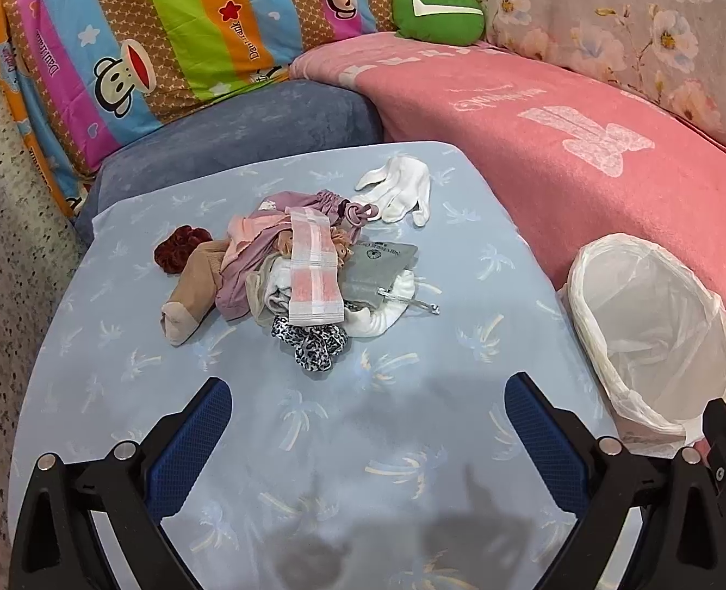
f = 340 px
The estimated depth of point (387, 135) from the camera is 30 inches.
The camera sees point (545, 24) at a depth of 27 inches.
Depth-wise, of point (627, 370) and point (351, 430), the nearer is point (351, 430).
